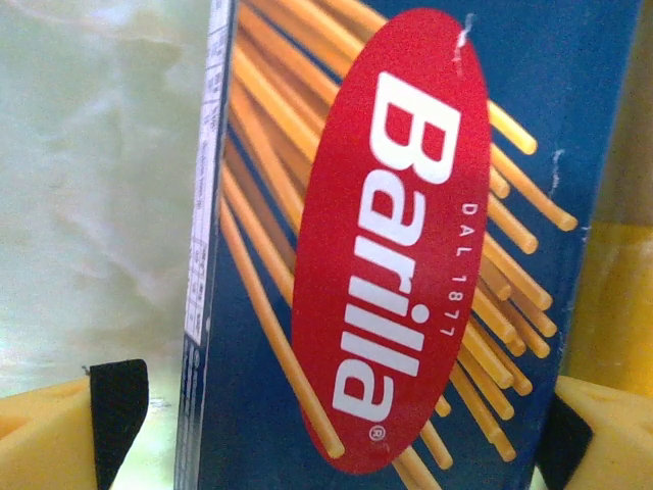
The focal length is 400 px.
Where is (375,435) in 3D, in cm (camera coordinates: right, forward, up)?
(0.9, 7.2, -3.5)

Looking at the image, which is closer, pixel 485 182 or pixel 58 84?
pixel 485 182

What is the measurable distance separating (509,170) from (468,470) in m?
0.06

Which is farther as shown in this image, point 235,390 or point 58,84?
point 58,84

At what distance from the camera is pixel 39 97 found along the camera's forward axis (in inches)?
3.63

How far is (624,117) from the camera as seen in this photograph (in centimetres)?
9.2

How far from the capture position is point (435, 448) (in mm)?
75

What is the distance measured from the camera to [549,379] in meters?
0.08

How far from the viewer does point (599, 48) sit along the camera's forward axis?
7.2cm

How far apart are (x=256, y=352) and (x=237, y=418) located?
0.01 m

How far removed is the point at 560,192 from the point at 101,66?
102 mm

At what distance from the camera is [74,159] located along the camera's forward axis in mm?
95

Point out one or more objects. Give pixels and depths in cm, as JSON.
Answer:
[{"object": "dark-blue pasta box", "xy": [408, 255], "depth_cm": 6.9}]

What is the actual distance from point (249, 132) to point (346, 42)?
0.069 feet

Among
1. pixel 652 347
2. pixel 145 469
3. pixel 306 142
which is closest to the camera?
pixel 306 142

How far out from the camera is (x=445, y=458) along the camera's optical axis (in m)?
0.08

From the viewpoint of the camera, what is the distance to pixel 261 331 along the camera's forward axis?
0.07m

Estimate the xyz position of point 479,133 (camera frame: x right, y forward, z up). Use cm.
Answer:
(2.7, 6.9, 1.9)
